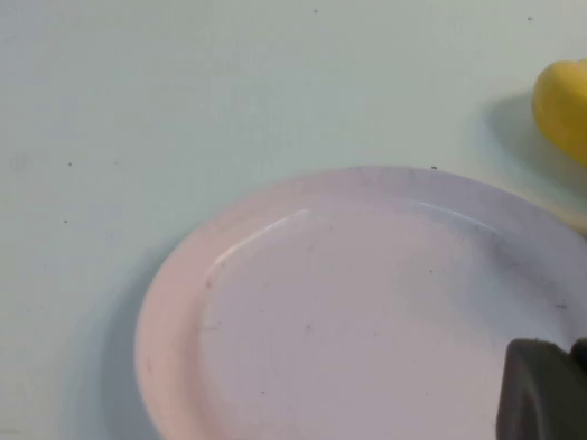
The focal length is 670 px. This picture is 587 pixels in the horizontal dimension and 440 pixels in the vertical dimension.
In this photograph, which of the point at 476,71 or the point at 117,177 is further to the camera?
the point at 476,71

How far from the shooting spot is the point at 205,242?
30.6cm

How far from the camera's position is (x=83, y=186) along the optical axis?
362 mm

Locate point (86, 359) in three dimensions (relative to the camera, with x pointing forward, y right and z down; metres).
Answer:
(0.280, -0.086, 0.058)

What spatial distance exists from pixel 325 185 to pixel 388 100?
108mm

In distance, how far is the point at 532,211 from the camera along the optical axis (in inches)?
12.01

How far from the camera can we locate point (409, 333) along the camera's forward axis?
10.87 inches

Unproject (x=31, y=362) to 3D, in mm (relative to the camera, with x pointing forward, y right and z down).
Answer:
(281, -108, 59)

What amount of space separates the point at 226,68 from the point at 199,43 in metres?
0.042

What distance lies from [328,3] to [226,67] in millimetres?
112

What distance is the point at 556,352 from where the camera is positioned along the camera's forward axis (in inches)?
4.09

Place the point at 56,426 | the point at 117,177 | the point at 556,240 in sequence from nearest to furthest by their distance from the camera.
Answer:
the point at 56,426 → the point at 556,240 → the point at 117,177

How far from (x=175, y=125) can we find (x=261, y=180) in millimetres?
74

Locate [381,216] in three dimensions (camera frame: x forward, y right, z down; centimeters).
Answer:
(32.7, 4.3, -0.2)

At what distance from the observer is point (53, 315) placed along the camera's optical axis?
299 millimetres

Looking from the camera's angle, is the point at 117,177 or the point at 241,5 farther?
the point at 241,5

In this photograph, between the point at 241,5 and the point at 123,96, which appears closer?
the point at 123,96

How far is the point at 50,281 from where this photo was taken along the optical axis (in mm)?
313

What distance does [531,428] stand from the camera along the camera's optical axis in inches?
3.67

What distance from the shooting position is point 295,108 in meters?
0.410

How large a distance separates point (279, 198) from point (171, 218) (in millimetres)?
57

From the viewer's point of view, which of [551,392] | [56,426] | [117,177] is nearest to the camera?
[551,392]

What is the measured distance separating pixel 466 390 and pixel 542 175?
0.482ft
